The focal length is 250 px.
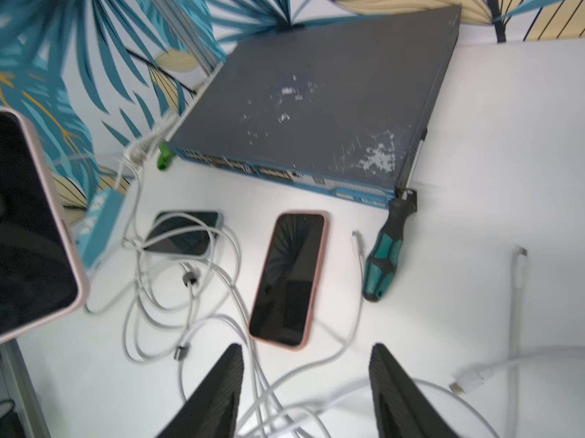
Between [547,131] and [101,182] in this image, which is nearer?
[547,131]

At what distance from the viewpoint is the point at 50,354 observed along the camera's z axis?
43.2 cm

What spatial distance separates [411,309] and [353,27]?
414 mm

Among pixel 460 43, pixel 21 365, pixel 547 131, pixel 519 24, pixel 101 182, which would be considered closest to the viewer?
pixel 547 131

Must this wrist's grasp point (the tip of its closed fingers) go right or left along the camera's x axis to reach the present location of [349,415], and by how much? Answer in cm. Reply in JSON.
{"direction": "right", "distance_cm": 4.6}

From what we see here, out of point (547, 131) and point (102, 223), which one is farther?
point (102, 223)

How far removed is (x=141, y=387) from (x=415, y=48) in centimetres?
54.5

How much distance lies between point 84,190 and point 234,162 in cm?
41.0

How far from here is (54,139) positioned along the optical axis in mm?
514

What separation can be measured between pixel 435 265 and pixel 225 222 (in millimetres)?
294

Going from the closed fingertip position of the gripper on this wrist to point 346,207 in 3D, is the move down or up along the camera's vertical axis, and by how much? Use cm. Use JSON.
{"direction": "up", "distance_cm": 6.3}

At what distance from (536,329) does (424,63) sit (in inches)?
11.46

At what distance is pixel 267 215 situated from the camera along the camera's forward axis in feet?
1.188

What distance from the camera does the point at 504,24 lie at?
32.2 cm

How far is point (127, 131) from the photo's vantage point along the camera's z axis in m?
0.607

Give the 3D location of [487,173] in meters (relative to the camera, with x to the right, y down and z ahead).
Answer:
(0.213, -0.046, 0.256)

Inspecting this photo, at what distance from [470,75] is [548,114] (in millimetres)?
107

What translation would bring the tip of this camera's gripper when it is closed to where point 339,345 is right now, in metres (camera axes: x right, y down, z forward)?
(0.042, 0.069, 0.151)

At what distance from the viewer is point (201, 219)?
0.406m

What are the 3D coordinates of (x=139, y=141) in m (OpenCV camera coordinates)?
(-0.358, -0.169, 0.595)

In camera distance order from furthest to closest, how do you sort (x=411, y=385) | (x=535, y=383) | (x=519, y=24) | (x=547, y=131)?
1. (x=519, y=24)
2. (x=547, y=131)
3. (x=535, y=383)
4. (x=411, y=385)

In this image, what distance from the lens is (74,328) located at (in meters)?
0.436

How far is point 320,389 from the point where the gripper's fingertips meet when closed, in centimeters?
17.7

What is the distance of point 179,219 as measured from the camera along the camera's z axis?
428mm

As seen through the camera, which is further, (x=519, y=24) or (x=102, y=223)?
(x=102, y=223)

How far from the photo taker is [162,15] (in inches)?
23.64

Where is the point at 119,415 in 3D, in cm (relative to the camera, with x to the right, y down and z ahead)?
(-21.6, 22.9, 32.4)
